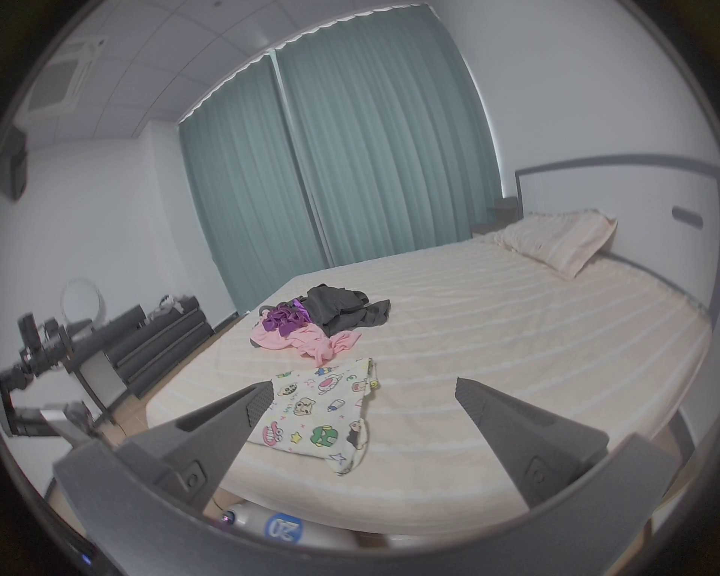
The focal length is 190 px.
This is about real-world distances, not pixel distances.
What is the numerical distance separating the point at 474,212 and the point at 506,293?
1.351m

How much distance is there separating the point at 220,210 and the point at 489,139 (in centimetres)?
288.7

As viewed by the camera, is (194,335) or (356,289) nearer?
(356,289)

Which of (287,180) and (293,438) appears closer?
(293,438)

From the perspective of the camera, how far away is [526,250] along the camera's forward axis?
74.7cm

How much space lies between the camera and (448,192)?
1.506 meters

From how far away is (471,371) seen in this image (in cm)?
35.7

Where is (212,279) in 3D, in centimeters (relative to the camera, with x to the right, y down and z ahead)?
(-187.4, -11.3, 210.2)

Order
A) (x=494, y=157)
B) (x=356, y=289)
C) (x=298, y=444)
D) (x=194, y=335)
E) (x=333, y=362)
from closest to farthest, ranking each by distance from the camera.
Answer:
1. (x=298, y=444)
2. (x=333, y=362)
3. (x=356, y=289)
4. (x=494, y=157)
5. (x=194, y=335)

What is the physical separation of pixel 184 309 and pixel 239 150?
1828 millimetres

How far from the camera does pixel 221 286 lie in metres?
2.221

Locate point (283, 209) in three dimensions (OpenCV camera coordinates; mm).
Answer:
(-772, -795, 1808)

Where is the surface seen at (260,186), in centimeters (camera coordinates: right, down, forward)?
(-102.3, -105.3, 173.7)

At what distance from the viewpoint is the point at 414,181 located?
4.967 ft

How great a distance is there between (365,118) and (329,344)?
1.819 m

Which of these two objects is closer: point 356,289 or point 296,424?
point 296,424

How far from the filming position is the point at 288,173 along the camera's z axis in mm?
1648

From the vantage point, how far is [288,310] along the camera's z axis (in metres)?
0.763

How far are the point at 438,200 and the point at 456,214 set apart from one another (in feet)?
0.671

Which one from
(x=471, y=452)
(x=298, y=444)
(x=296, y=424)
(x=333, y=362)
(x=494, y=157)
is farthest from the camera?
(x=494, y=157)

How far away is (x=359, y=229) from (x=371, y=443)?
1.695 m

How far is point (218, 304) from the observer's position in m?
2.151

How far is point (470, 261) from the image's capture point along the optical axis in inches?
36.63
